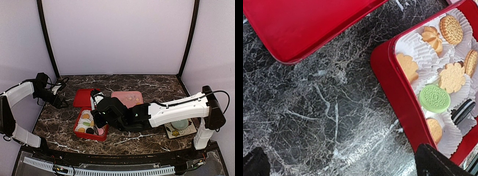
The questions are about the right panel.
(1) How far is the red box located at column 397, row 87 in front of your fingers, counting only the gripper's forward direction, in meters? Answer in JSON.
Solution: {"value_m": 0.096}
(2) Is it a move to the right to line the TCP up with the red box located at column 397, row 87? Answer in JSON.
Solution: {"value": true}
